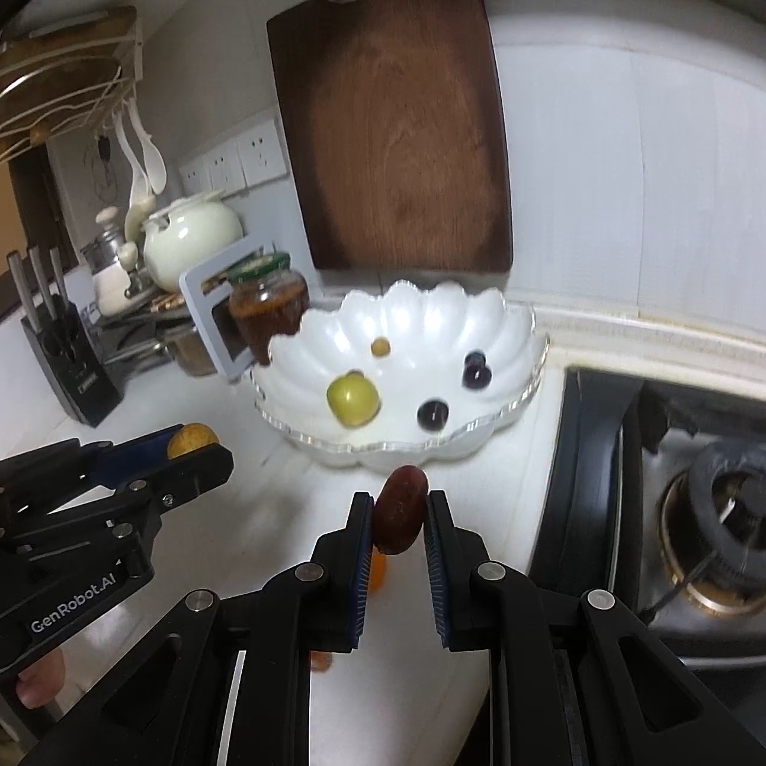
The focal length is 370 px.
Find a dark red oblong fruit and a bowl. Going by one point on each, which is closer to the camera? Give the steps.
Dark red oblong fruit: pixel (397, 510), depth ≈ 11.5 cm
Bowl: pixel (430, 328), depth ≈ 44.6 cm
Comparison: 11.5 < 44.6
Answer: dark red oblong fruit
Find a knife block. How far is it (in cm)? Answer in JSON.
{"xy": [85, 390], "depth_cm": 44.7}
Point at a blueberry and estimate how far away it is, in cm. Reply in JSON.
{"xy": [433, 411], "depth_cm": 31.6}
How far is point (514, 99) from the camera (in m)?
0.265
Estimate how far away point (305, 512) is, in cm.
29.0
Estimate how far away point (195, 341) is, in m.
0.467
